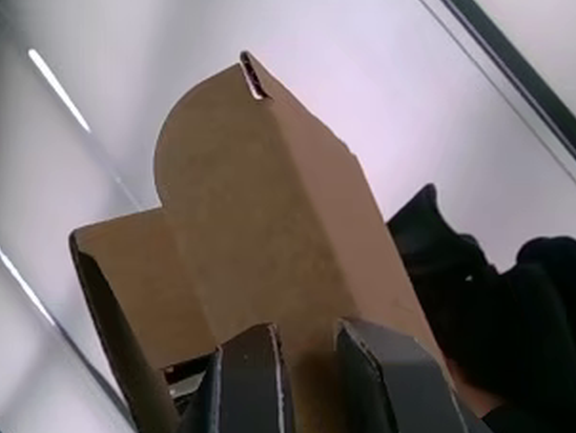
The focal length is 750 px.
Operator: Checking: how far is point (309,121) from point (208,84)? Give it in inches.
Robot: 0.8 inches
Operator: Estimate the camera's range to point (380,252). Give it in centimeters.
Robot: 13.0 centimeters
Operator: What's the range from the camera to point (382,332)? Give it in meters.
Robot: 0.091 meters
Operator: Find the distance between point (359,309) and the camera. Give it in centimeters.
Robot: 10.5 centimeters
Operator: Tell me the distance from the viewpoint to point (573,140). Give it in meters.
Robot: 1.137 meters
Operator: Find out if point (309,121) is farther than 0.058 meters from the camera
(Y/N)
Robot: Y
